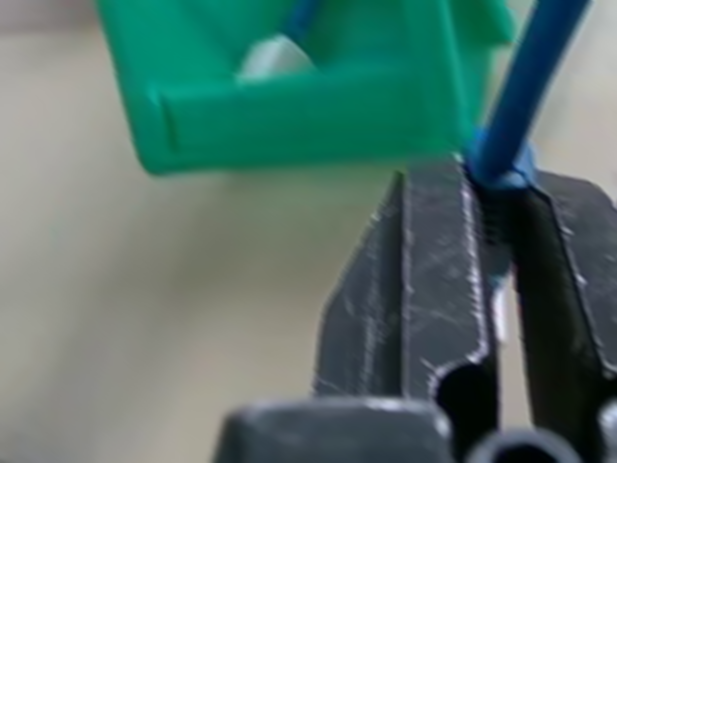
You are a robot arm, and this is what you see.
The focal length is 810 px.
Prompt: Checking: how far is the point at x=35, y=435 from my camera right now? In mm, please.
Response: 280 millimetres

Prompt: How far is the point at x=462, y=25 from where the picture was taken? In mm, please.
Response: 227 millimetres

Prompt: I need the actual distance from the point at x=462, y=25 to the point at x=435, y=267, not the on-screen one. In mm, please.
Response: 171 millimetres

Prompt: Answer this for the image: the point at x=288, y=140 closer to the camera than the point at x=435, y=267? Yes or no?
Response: No

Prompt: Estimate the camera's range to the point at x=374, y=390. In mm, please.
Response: 62 millimetres

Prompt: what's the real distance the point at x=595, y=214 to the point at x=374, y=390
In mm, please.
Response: 32 millimetres

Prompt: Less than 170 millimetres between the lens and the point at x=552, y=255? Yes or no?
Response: Yes

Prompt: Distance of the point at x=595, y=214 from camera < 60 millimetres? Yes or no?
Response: No

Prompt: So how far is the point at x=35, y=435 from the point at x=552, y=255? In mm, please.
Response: 241 millimetres

